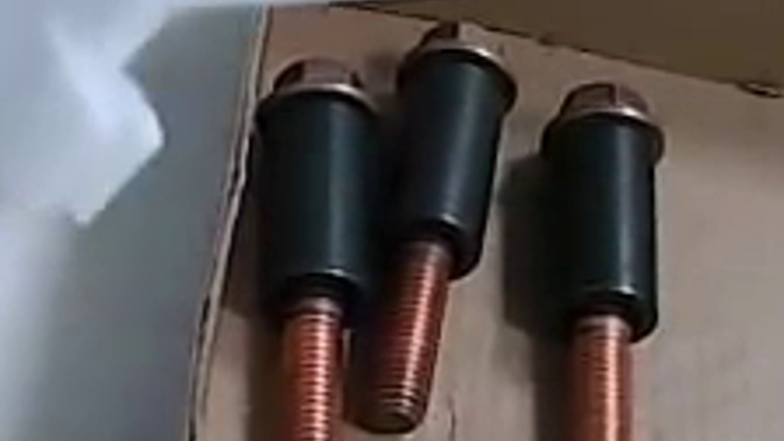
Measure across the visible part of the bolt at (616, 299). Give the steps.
Real size: about 1.5 cm
Endpoints: (558, 299), (656, 299)
Size in the image = 656 - 558 = 98 px
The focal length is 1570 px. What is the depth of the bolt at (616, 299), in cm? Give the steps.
Distance from the camera = focal length * real size / size in the image = 1570 * 1.5 / 98 = 24.0 cm
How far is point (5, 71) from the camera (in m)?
0.12
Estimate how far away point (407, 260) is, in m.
0.24
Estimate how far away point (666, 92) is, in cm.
28.6
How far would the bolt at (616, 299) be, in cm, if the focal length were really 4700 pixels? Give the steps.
Distance from the camera = focal length * real size / size in the image = 4700 * 1.5 / 98 = 71.9 cm
